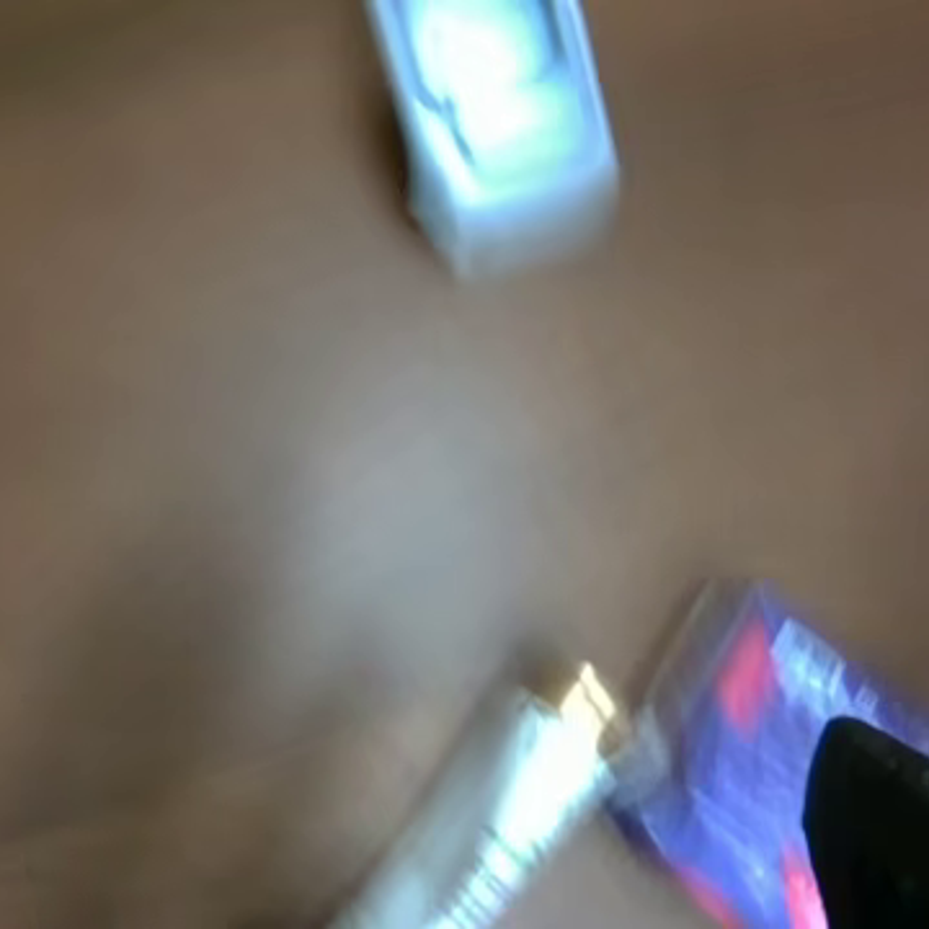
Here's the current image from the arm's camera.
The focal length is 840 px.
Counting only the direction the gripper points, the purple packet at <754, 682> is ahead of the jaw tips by 20.5 centimetres.
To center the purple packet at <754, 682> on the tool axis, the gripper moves 16.9 centimetres to the right and 16.4 centimetres down.
